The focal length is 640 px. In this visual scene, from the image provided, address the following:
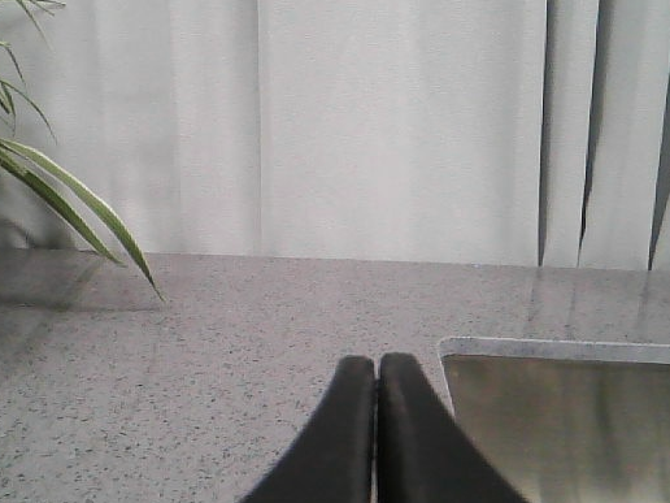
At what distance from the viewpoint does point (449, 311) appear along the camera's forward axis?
0.53 metres

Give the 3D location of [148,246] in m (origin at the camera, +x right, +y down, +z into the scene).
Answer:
(-0.189, -0.005, 0.656)

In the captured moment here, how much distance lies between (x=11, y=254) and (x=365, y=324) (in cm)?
36.6

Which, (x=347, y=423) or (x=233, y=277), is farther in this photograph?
(x=233, y=277)

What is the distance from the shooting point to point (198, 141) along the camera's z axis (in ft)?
2.02

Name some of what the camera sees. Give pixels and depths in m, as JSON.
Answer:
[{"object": "grey speckled table", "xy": [138, 391], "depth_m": 0.400}]

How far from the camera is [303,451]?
84 millimetres

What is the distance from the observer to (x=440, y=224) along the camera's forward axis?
63.5 centimetres

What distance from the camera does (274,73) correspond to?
0.59 meters

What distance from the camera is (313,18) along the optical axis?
0.57 metres

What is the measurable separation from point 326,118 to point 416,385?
0.52 m

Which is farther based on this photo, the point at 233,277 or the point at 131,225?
the point at 131,225

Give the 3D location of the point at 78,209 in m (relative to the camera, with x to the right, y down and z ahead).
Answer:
(-0.256, -0.042, 0.647)

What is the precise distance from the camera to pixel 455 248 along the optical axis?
2.104 ft

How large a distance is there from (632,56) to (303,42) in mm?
297

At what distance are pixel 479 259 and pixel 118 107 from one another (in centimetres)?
38.3

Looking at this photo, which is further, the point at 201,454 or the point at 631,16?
the point at 631,16

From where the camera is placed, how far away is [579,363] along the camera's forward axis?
1.586ft
